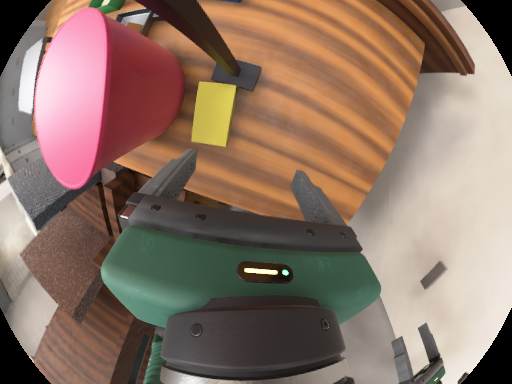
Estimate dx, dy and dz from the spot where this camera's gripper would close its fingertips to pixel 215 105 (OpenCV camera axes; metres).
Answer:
(-0.082, -0.172, 0.161)

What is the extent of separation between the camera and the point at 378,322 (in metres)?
0.478

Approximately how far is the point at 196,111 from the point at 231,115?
8.5 centimetres

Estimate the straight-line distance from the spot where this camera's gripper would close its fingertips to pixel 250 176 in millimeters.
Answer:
277

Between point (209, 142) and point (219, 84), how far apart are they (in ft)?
0.465

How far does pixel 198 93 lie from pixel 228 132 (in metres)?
0.121

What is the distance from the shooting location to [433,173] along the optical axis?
1.441ft

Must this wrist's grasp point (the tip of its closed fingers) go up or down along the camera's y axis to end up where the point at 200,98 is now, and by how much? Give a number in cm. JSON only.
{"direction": "up", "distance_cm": 19.1}

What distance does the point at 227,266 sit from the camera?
4.9cm

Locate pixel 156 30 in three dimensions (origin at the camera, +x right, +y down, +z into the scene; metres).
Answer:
(-0.278, -0.451, 0.256)

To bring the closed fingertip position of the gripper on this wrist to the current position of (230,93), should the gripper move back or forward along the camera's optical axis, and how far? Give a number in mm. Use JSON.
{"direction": "forward", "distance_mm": 148}

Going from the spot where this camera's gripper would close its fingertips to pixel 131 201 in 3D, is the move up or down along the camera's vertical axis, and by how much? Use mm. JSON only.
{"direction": "down", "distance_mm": 31}

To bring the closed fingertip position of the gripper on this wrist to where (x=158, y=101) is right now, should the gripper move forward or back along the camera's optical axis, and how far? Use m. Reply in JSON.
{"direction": "forward", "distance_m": 0.068}

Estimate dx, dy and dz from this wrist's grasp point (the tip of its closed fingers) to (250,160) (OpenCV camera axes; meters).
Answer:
(-0.004, -0.057, 0.255)

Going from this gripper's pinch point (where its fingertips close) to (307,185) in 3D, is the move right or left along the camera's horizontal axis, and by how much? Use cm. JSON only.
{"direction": "right", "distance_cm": 5.9}

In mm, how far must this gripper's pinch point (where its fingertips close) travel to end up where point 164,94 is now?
251

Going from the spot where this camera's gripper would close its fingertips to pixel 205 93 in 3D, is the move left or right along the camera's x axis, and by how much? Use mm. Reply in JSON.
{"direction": "left", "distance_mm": 105}

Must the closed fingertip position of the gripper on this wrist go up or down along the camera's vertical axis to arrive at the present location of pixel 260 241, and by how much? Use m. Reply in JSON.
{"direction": "down", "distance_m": 0.045}

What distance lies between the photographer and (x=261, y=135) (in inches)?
16.00

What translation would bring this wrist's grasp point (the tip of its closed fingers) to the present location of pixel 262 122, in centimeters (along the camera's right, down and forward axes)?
(2.7, -14.5, 20.7)
